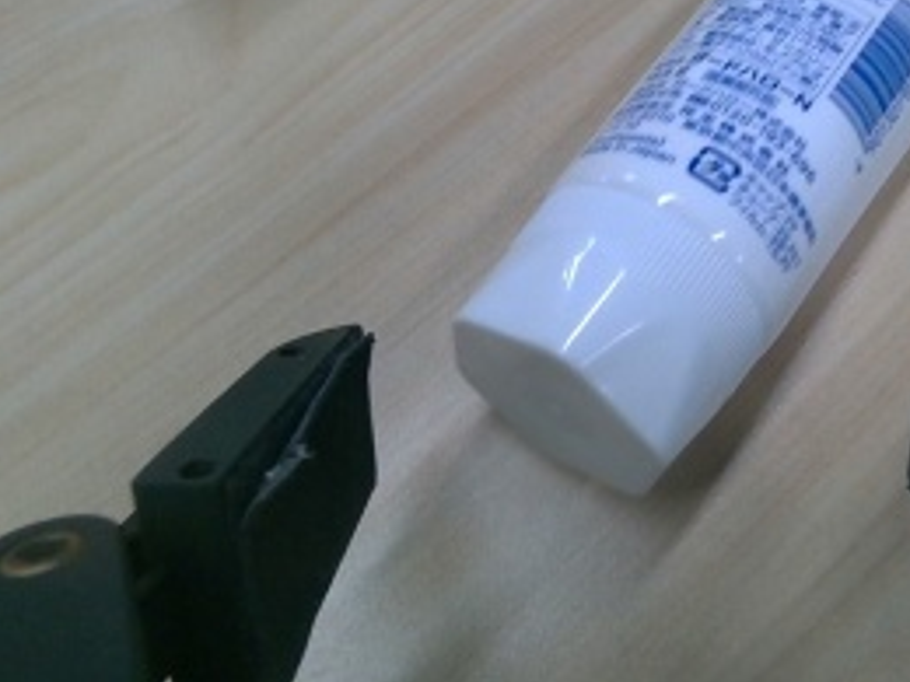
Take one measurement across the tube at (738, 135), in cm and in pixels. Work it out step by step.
Actual size ≈ 3.8 cm
Endpoints: (653, 69), (852, 223)
Size in the image = sqrt((852 - 653)^2 + (223 - 69)^2) = 252 px
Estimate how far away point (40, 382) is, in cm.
12.9
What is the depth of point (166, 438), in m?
0.124
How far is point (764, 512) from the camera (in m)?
0.120
